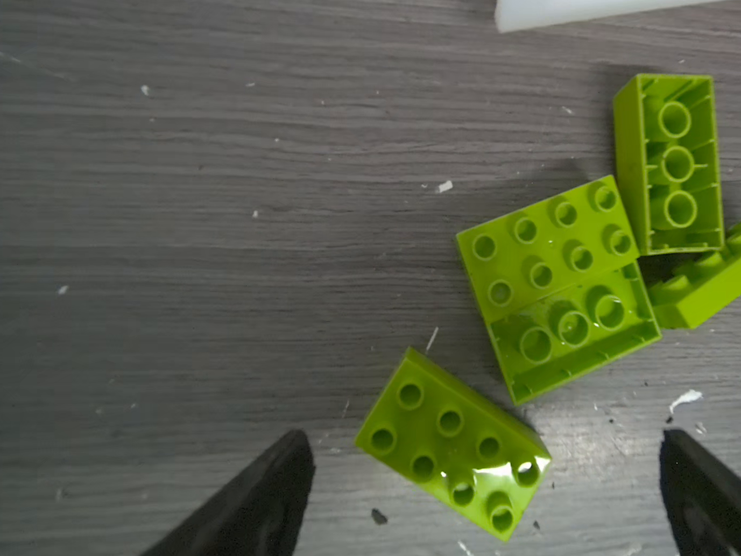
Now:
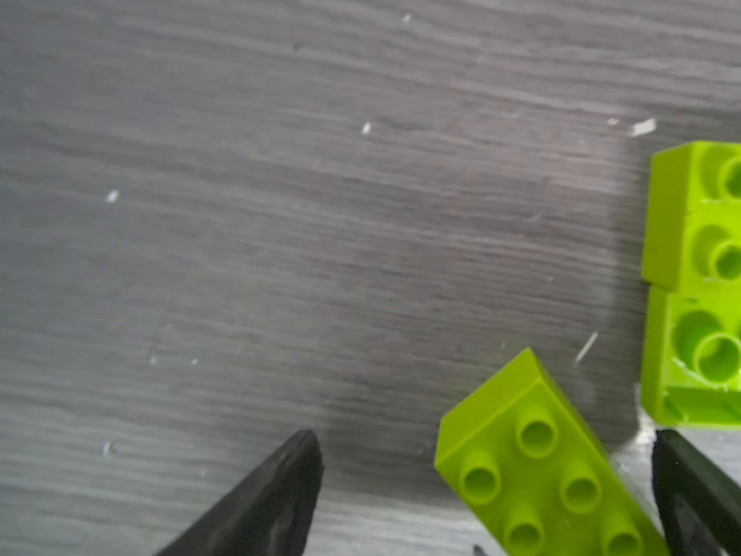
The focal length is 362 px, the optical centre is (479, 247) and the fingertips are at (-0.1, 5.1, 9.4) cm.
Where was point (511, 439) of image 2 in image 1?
[395, 403]
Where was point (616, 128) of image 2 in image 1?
[427, 189]
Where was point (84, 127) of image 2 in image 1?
[38, 243]
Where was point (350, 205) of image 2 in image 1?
[248, 268]
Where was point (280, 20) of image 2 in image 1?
[187, 152]
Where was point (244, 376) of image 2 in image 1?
[174, 409]
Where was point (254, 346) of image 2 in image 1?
[182, 384]
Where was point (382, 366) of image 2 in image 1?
[284, 380]
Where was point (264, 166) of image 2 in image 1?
[182, 250]
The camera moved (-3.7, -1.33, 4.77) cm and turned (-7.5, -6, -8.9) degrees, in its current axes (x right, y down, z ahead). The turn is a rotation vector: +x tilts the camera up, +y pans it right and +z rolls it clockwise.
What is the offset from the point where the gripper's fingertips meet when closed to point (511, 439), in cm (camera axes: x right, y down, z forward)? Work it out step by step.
Match in image 1: (395, 403)
Lens distortion: small
Without the rotation = (395, 403) rotated by (7.5, 6, 8.9) degrees = (419, 336)
Parallax in y = 336 - 439 = -103 px
Pixels from centre = 336 - 247 = 89 px
Depth = (focal length × move down - pixels from centre × move ahead) / parallax = (362 × (-1.33) - 89 × 4.77) / (-103) = (-481.46 - 424.53) / (-103) = -905.99 / (-103) = 8.8 cm
Right of the camera ≈ 0.8 cm
Down from the camera ≈ 4.4 cm
From the fingertips = (right, down, depth) - fingertips = (0.8, 4.4, 8.8) - (-0.1, 5.1, 9.4) = (0.9, -0.7, -0.6) cm
Between the fingers? yes
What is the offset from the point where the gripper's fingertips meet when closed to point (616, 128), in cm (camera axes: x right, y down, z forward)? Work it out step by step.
Match in image 1: (427, 189)
Lens distortion: small
Without the rotation = (427, 189) rotated by (7.5, 6, 8.9) degrees = (478, 135)
Parallax in x = 478 - 616 = -138 px
Pixels from centre = 478 - 479 = -1 px
Depth = (focal length × move right - pixels from centre × move ahead) / parallax = (362 × (-3.7) - (-1) × 4.77) / (-138) = (-1339.4 - (-4.77)) / (-138) = -1334.63 / (-138) = 9.7 cm
Right of the camera ≈ 3.7 cm
Down from the camera ≈ -3.0 cm
From the fingertips = (right, down, depth) - fingertips = (3.7, -3.0, 9.7) - (-0.1, 5.1, 9.4) = (3.8, -8.1, 0.3) cm
Between the fingers? no
